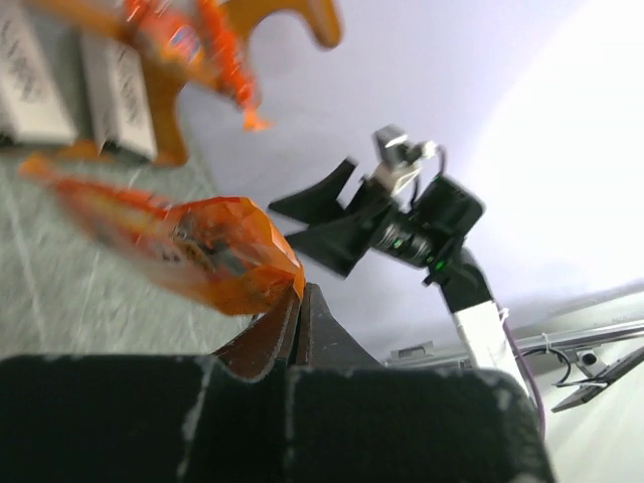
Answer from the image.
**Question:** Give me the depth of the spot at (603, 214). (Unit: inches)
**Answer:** 31 inches.

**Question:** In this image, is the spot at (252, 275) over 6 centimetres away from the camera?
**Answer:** Yes.

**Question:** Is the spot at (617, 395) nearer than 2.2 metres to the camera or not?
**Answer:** Yes.

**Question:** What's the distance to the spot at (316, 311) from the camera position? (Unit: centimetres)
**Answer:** 11 centimetres.

